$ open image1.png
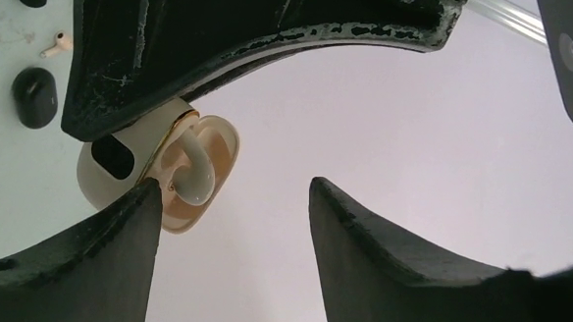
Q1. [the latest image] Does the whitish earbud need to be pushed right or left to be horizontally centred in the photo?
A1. right

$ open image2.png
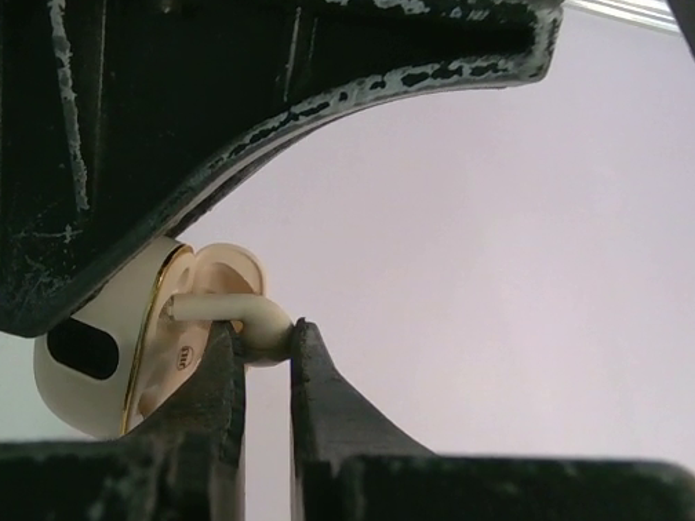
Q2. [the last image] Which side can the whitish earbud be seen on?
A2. left

